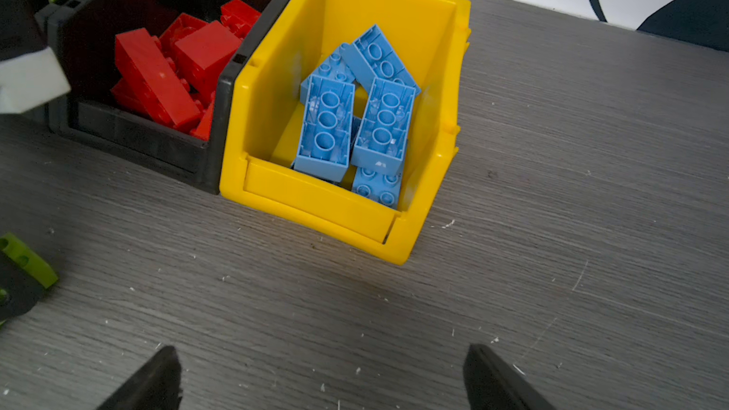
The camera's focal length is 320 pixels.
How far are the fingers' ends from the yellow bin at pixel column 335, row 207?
Roughly 100 mm.
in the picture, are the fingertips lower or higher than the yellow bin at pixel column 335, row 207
Lower.
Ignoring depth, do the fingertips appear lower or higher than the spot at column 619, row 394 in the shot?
Higher.
